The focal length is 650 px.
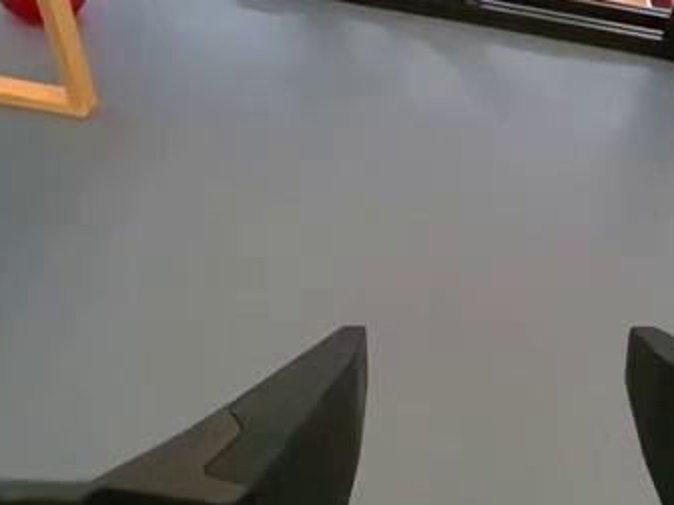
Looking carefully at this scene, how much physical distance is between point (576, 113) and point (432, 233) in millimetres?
202

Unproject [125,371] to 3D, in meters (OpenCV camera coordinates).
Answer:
(-0.105, 0.060, 0.347)

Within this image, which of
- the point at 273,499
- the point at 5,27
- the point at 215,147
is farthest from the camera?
the point at 5,27

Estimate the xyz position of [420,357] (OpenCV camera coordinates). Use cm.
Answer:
(4.6, 5.8, 35.5)

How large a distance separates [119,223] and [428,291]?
19.2 centimetres

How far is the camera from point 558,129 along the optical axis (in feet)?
1.66

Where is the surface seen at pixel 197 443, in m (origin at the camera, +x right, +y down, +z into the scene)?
(-0.014, 0.019, 0.068)

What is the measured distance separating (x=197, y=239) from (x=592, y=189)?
0.28 meters

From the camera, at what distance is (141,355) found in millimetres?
353

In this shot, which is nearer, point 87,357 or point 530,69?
point 87,357

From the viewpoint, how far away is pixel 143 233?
16.25 inches

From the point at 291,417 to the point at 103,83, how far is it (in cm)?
49.9

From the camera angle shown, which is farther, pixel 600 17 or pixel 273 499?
pixel 600 17

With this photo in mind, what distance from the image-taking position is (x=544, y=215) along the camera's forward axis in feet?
1.43

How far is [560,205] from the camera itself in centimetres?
44.3

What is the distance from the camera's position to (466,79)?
548mm

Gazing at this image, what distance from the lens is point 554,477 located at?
0.31 m

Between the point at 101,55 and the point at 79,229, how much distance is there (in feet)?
0.64

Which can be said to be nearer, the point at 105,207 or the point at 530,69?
the point at 105,207

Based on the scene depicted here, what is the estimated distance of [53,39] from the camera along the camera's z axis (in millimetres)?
450

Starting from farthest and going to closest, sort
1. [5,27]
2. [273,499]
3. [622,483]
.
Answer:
[5,27], [622,483], [273,499]

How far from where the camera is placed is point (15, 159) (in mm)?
455

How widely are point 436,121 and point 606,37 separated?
0.23 meters
